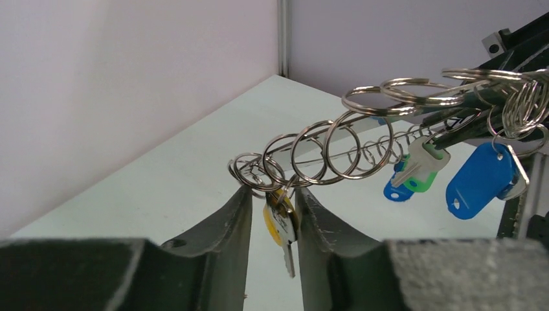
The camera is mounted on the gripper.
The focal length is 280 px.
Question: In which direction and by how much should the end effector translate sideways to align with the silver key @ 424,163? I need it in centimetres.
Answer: 10.0 centimetres right.

